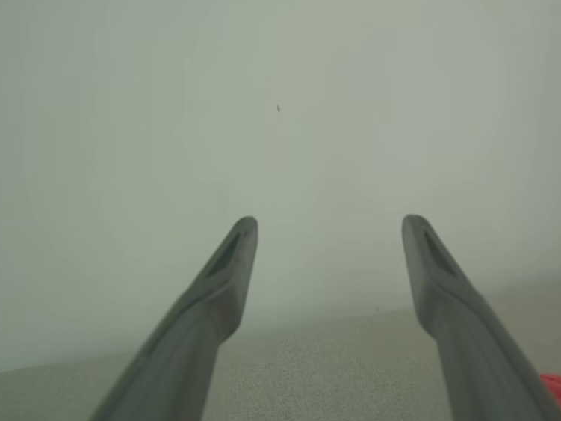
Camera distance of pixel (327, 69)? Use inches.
19.4 inches
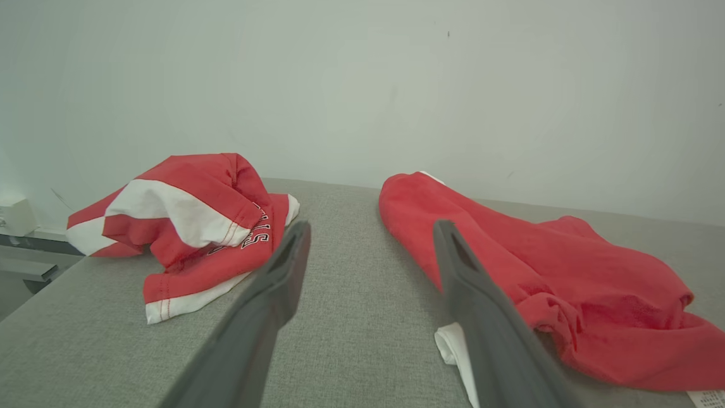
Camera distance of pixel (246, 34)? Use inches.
22.5 inches
